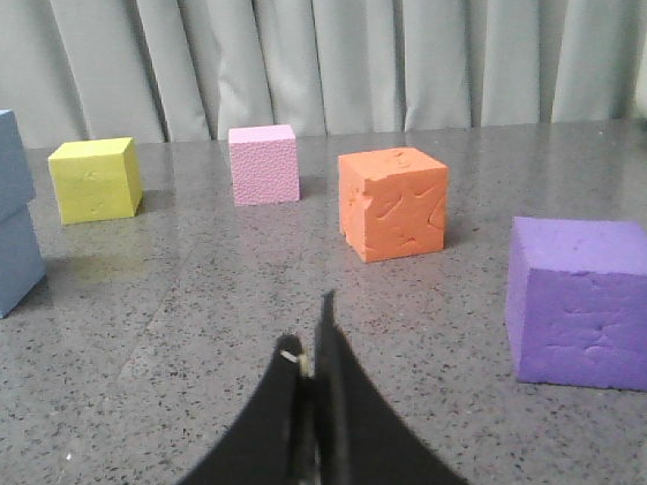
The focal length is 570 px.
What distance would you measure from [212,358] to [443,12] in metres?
0.559

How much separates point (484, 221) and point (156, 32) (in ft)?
1.600

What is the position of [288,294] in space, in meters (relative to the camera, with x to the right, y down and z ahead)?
(-0.022, 0.033, 0.358)

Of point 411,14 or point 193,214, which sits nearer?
point 193,214

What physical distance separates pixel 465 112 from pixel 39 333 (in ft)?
1.925

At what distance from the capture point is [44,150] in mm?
759

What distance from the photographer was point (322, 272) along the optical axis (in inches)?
15.14

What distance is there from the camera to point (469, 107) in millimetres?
744

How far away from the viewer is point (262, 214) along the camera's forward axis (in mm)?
492

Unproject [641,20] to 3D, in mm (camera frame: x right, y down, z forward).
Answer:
(384, -269, 698)

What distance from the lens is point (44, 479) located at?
0.751 feet

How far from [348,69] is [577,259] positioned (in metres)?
0.529

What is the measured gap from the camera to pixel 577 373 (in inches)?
10.35

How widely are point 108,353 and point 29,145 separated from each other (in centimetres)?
58.7

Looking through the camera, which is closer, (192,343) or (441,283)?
(192,343)

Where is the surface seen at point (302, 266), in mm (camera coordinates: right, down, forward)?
(-14, 17, 393)

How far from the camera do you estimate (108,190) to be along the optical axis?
0.488 meters

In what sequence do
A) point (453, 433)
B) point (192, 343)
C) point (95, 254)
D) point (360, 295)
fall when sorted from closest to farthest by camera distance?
1. point (453, 433)
2. point (192, 343)
3. point (360, 295)
4. point (95, 254)

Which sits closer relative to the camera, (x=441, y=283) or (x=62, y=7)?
(x=441, y=283)

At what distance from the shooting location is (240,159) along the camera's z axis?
1.629ft

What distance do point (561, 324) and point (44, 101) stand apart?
0.727 metres

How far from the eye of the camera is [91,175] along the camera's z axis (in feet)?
1.575

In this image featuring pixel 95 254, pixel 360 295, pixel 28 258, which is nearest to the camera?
pixel 360 295
